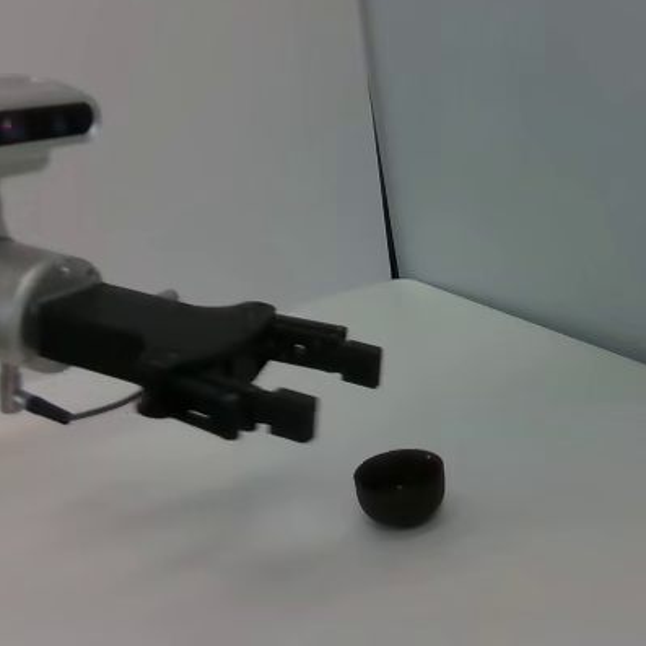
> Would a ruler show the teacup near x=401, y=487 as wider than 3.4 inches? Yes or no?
no
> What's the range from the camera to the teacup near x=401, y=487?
549 millimetres
